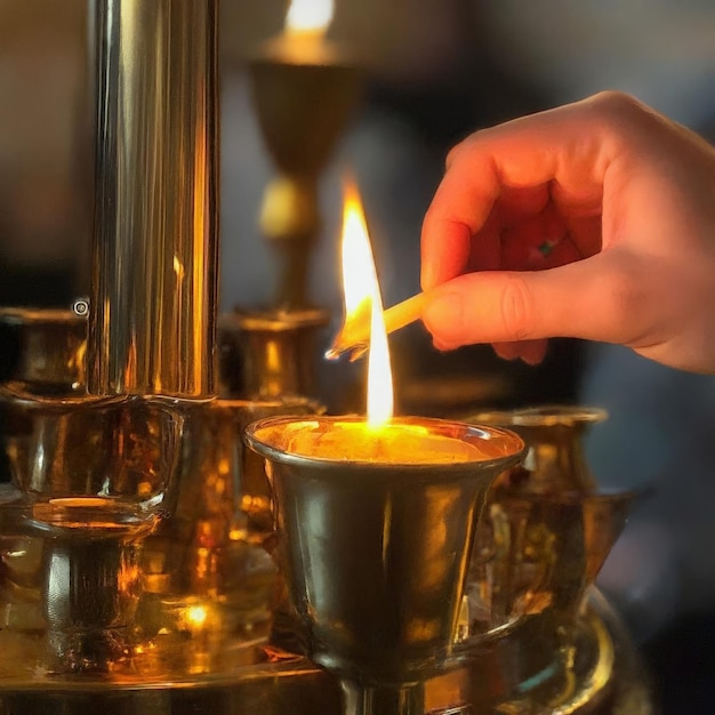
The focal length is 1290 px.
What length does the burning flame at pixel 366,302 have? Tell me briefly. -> It comes to about 67 mm.
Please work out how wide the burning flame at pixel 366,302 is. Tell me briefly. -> The burning flame at pixel 366,302: about 10 mm.
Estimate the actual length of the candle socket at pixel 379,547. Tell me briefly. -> 65 mm end to end.
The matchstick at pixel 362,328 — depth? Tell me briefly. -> I'd estimate 368 mm.
